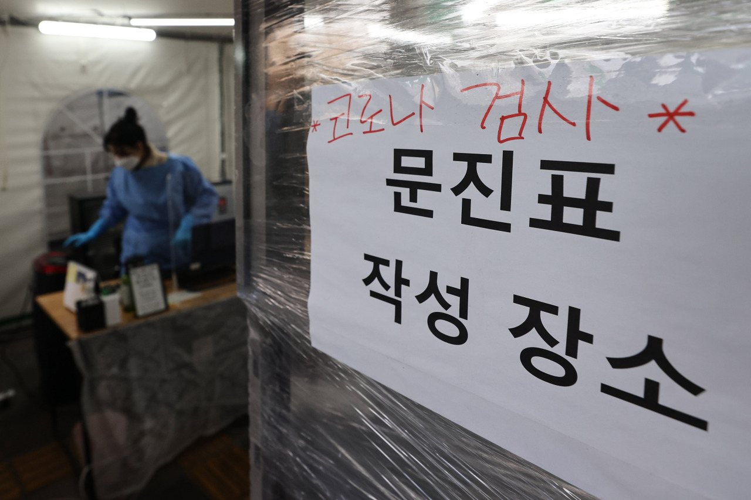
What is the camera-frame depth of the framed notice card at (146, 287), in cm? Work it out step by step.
Opposite edges: (143, 265), (152, 314)
Real span across the line of sight ~ 21.2 cm
Apparent span = sqrt((152 - 143)**2 + (314 - 265)**2) = 50 px
Focal length ~ 500 px
Depth = focal length * real span / apparent span = 500 * 21.2 / 50 = 212.0 cm
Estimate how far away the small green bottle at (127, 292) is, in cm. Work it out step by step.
Opposite edges: (123, 274), (128, 312)
Real span across the line of sight ~ 16.4 cm
Apparent span = sqrt((128 - 123)**2 + (312 - 274)**2) = 38 px
Depth = focal length * real span / apparent span = 500 * 16.4 / 38 = 215.8 cm
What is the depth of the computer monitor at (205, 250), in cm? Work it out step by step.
Opposite edges: (205, 223), (205, 288)
Real span across the line of sight ~ 31.4 cm
Apparent span = 288 - 223 = 65 px
Depth = focal length * real span / apparent span = 500 * 31.4 / 65 = 241.5 cm
